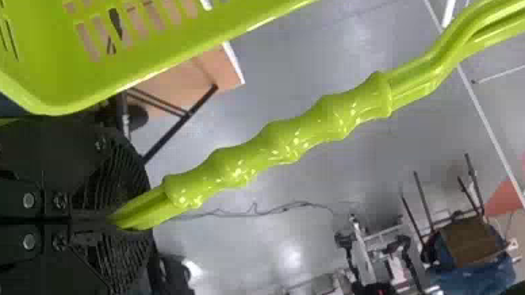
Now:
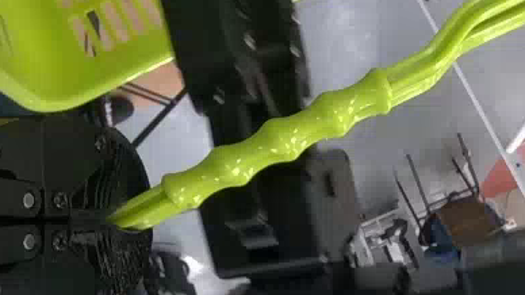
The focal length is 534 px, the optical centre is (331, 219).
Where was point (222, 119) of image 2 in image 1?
moved
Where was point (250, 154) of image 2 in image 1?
moved
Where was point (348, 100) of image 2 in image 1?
moved
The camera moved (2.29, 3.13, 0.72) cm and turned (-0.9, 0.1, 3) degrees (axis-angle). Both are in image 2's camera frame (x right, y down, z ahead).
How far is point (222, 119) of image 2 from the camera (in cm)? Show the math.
Match in image 1: it moved, so can't triangulate
Depth ~ 20.2 cm
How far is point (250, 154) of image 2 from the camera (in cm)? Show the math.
Match in image 1: it moved, so can't triangulate
Depth ~ 17.1 cm
